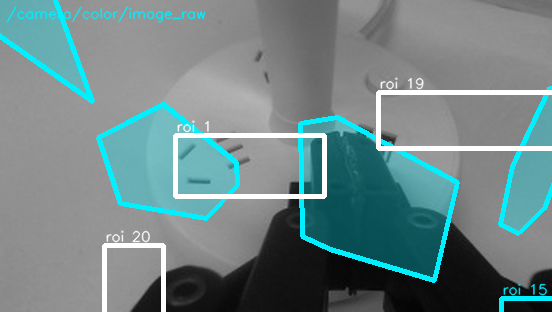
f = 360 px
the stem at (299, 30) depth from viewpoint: 9.2 cm
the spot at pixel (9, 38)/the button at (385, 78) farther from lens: The spot at pixel (9, 38)
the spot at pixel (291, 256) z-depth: 6.2 cm
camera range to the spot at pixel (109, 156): 17.0 cm
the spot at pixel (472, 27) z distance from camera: 21.1 cm
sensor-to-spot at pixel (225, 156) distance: 12.8 cm
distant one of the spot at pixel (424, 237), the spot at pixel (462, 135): The spot at pixel (462, 135)
